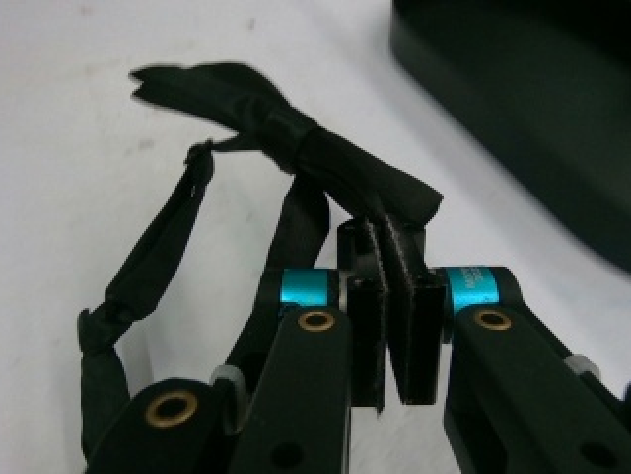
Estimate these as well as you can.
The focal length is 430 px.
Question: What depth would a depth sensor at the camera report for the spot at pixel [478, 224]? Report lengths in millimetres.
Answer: Approx. 199 millimeters

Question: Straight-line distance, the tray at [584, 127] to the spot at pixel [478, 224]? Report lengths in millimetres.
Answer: Approx. 105 millimeters

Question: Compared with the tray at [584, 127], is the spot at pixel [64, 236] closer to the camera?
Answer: Yes

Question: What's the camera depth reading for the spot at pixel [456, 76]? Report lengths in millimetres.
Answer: Approx. 222 millimeters

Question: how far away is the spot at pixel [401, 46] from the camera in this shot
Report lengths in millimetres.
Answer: Approx. 267 millimeters

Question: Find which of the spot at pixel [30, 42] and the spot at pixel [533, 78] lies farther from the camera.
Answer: The spot at pixel [30, 42]

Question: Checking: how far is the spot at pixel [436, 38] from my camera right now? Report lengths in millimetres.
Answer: Approx. 305 millimeters

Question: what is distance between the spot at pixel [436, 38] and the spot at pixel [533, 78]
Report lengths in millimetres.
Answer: Approx. 75 millimeters

